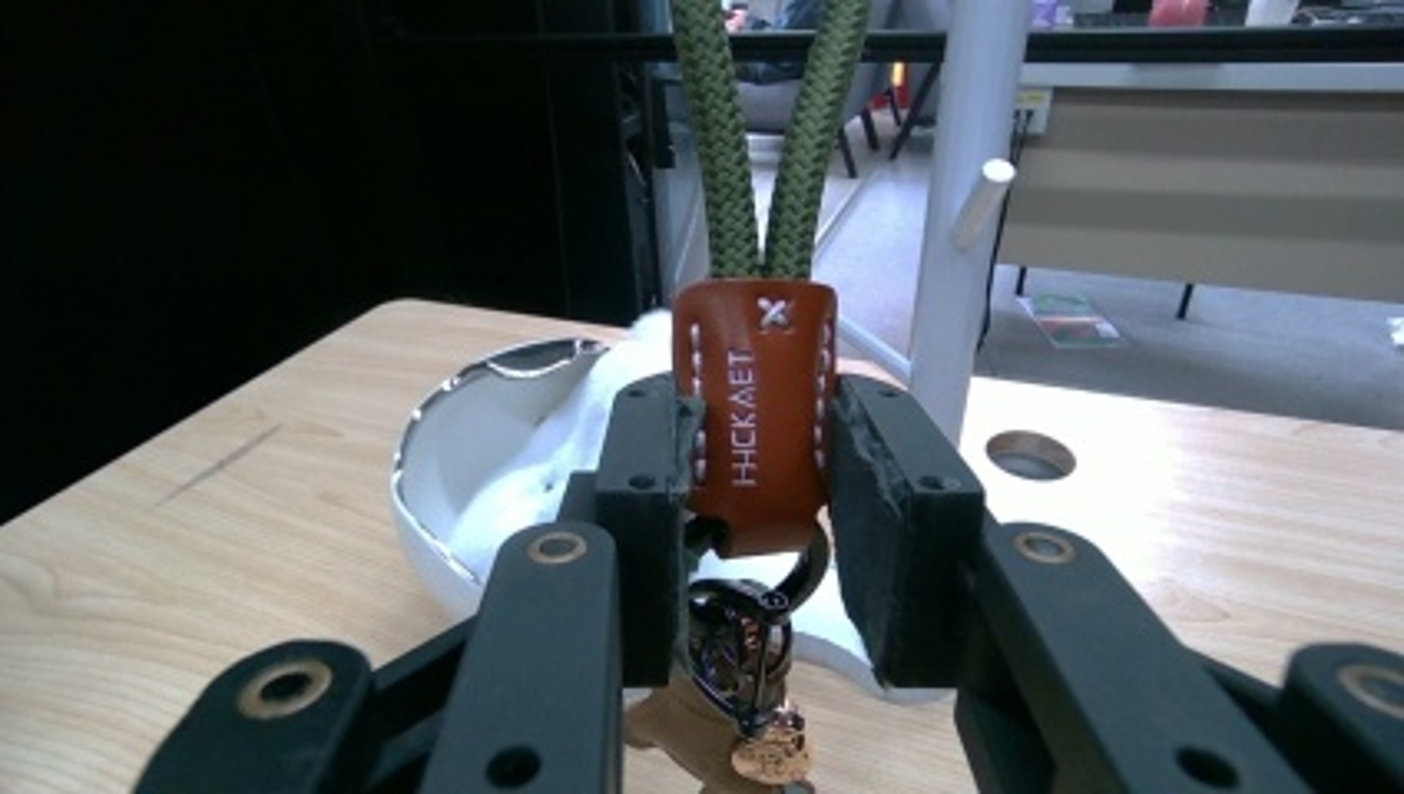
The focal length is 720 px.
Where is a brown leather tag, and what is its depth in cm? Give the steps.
Position in the image: (753, 322)
Edge pixels: (754, 279), (754, 554)
Size in pixels = 554 - 279 = 275 px
Actual size: about 3.6 cm
Distance from the camera = focal length * actual size / size in pixels = 720 * 3.6 / 275 = 9.4 cm
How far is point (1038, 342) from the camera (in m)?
1.832
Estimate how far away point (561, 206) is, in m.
1.371
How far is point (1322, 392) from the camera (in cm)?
158.9
